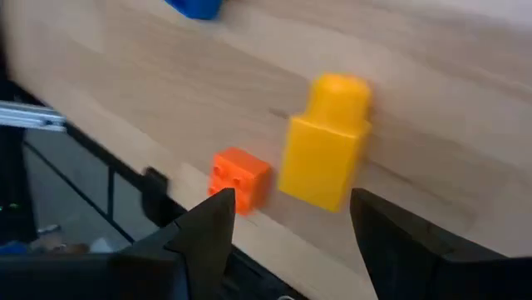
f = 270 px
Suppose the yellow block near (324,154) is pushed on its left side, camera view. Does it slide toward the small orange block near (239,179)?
no

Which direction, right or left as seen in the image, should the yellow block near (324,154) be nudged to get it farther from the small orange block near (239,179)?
right

